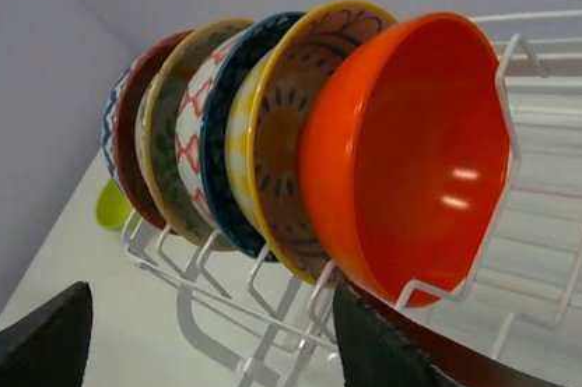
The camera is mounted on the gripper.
| estimated depth of the plain orange bowl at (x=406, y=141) (inches) | 9.5 |
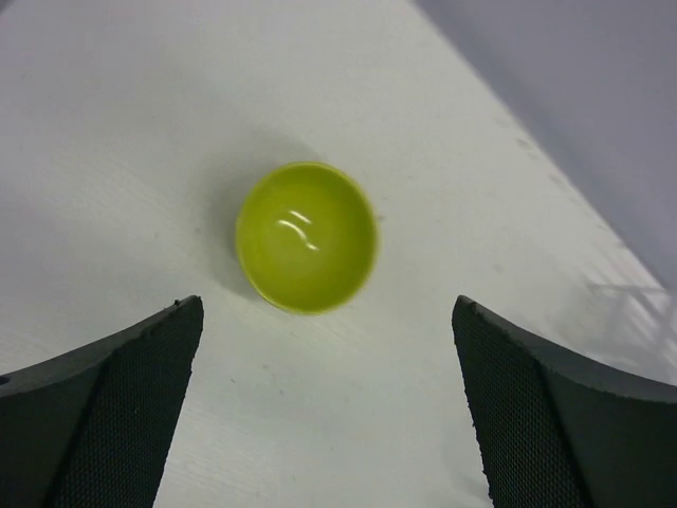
| estimated depth of the lime-green bowl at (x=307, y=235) (inches) | 13.5 |
